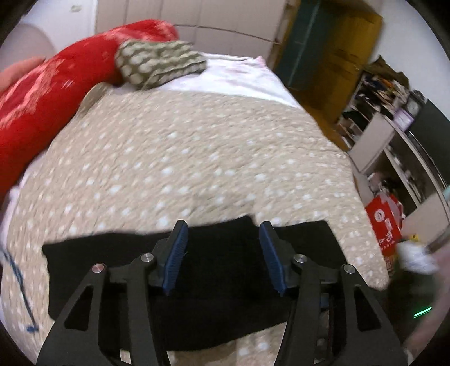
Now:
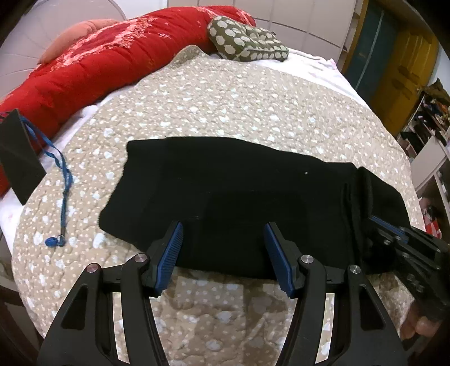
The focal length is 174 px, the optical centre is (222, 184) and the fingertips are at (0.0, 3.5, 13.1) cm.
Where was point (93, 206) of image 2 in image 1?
[42, 298]
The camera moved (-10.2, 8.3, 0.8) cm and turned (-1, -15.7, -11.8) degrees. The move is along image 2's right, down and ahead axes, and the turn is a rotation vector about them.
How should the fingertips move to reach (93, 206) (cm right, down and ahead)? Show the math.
In image 1: (42, 298)
Lens distortion: too large to triangulate
Depth by eye ≈ 16.0 cm
Right of the camera ≈ -15.1 cm
Down from the camera ≈ 2.6 cm
Offset = (right, down, depth) - fingertips = (-15.1, 2.6, 16.0) - (0.0, 3.5, 13.1) = (-15.1, -0.9, 2.9) cm
Between the fingers? no
